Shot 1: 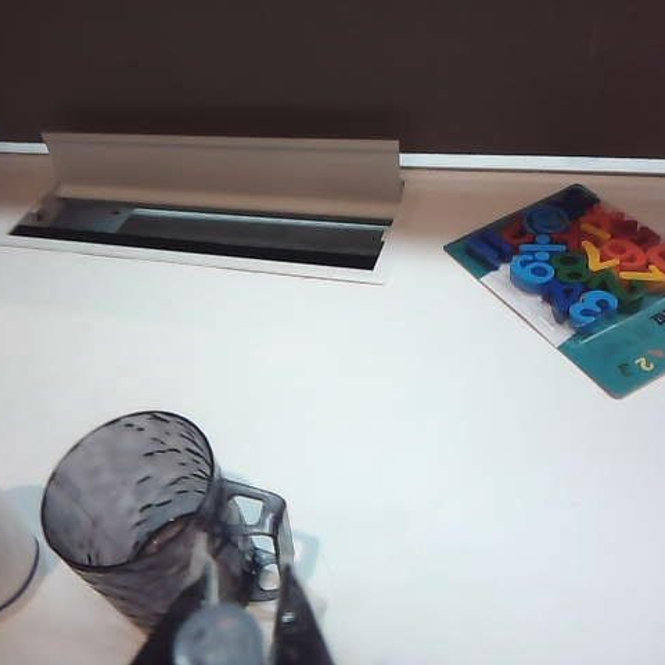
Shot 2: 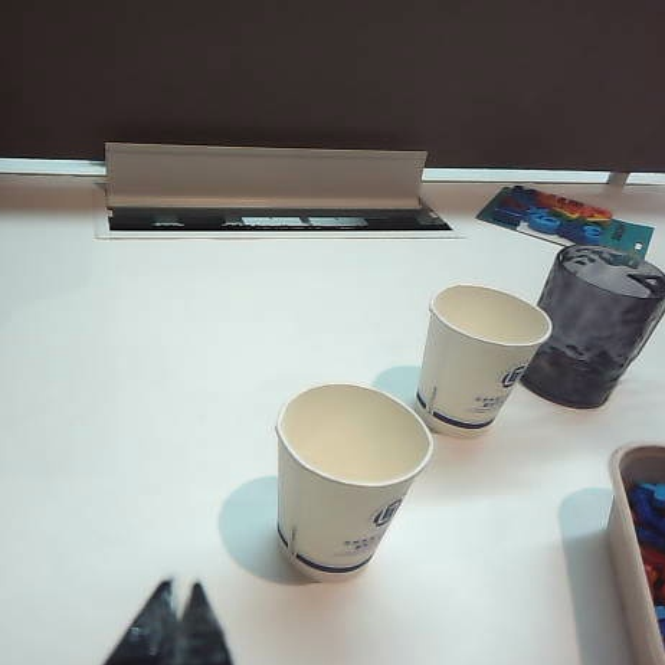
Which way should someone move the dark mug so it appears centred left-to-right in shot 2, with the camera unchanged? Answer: Left.
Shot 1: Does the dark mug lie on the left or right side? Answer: Left.
